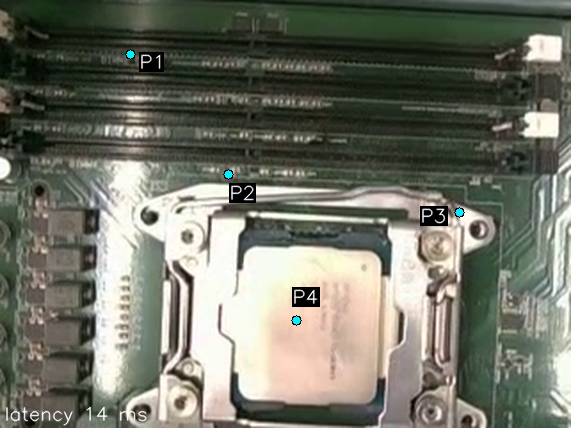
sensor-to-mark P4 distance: 195 mm
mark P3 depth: 198 mm
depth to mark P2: 203 mm
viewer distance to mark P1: 202 mm
